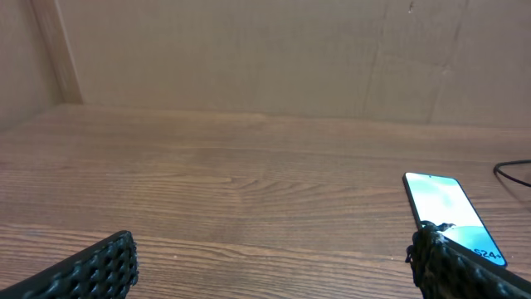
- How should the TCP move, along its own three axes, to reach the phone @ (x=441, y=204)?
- 232 millimetres right, then 148 millimetres down, then 216 millimetres forward
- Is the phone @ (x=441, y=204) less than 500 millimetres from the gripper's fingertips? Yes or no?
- yes
